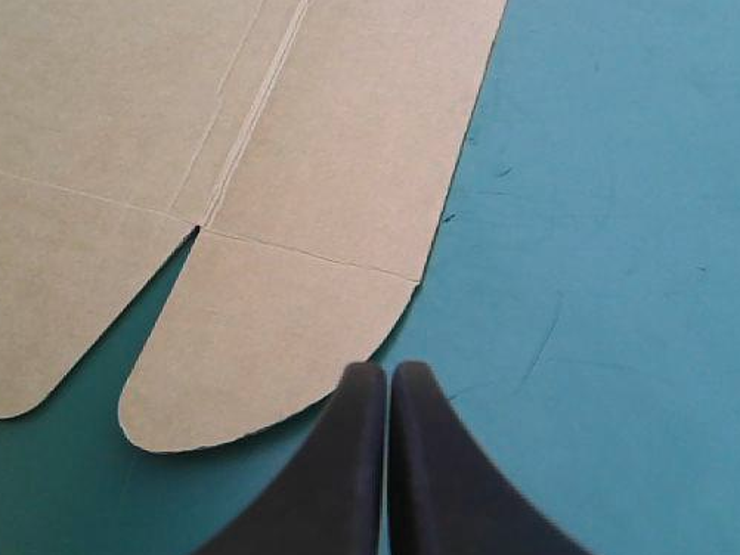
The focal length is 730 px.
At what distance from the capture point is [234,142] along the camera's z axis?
328 millimetres

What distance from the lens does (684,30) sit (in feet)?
1.120

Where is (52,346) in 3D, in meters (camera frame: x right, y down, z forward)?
(-0.125, 0.027, 0.293)

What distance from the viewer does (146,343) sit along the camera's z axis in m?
0.292

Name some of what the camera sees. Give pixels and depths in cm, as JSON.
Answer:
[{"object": "box", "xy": [263, 331], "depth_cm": 29.0}]

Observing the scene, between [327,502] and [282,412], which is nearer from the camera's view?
[327,502]

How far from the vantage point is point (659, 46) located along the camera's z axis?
0.338 metres

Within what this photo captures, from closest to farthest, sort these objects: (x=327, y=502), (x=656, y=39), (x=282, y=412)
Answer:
(x=327, y=502)
(x=282, y=412)
(x=656, y=39)

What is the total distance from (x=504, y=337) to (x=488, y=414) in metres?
0.031

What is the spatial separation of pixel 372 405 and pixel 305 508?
0.085ft

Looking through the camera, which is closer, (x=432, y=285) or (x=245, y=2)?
(x=432, y=285)

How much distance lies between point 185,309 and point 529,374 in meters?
0.138

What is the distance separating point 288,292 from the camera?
296 mm

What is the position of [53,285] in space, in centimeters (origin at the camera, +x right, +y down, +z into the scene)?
(-13.0, 0.3, 30.4)

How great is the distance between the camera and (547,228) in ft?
0.995

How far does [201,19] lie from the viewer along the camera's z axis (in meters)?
0.360

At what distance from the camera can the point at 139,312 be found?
0.298 m

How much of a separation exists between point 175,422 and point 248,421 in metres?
0.028
